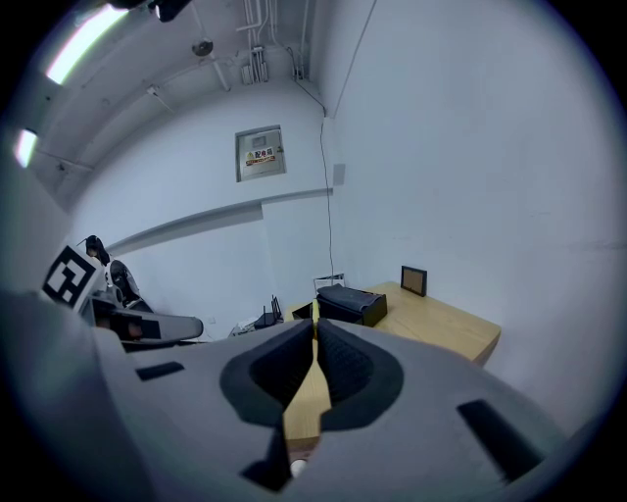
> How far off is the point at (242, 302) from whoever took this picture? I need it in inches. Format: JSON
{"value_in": 53.4}
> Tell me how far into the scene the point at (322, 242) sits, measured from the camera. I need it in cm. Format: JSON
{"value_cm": 133.0}
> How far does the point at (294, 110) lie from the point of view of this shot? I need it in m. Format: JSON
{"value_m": 1.196}
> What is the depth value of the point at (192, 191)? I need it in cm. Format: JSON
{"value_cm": 114.4}
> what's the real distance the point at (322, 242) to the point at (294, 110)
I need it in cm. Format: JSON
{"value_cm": 141.0}
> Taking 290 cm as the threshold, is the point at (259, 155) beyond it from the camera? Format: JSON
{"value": false}
